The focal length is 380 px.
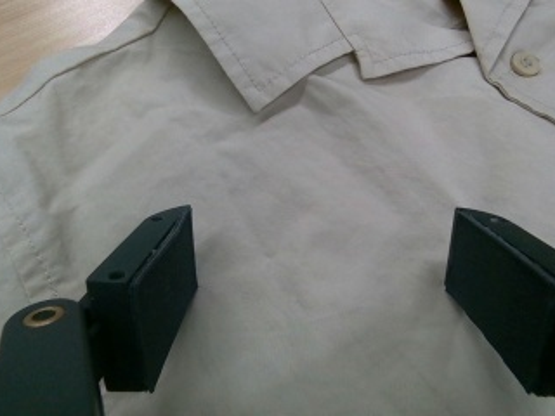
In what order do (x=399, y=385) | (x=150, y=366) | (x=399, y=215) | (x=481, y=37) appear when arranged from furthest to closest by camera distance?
1. (x=481, y=37)
2. (x=399, y=215)
3. (x=399, y=385)
4. (x=150, y=366)

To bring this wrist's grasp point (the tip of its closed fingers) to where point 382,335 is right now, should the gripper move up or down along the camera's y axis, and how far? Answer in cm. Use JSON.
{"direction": "down", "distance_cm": 2.4}

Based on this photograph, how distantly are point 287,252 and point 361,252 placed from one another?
0.80 inches

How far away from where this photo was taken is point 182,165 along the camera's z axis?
0.391 ft

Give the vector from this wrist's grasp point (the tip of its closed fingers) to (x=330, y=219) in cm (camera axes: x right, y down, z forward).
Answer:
(0.3, -0.4, -0.5)

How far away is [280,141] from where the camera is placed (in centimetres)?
12.2

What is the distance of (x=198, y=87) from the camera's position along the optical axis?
0.445 feet

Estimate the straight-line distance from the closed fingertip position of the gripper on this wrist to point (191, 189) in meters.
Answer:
0.041

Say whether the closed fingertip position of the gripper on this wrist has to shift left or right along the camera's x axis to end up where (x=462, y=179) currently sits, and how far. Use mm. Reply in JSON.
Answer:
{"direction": "right", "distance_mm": 44}

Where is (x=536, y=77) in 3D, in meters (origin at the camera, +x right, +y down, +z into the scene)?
(0.091, -0.046, 0.129)

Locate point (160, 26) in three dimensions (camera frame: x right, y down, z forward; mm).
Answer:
(-47, -74, 154)

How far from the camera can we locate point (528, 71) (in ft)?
0.424

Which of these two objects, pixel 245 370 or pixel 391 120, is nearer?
pixel 245 370

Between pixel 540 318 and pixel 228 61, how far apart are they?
0.107 meters

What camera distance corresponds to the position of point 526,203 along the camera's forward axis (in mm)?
104

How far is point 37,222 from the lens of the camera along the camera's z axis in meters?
0.103

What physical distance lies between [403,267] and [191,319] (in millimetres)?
57

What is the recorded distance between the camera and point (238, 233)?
0.352ft

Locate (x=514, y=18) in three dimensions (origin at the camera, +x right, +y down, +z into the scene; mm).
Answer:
(87, -69, 134)

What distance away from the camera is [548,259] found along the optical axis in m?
0.062

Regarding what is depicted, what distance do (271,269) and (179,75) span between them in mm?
84

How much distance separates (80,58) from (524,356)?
0.156 metres

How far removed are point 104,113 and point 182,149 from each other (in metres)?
0.033

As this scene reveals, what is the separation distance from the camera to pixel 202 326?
95 millimetres

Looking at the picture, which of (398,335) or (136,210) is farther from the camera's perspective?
(136,210)

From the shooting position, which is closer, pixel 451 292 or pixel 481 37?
pixel 451 292

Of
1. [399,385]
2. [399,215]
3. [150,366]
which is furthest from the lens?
[399,215]
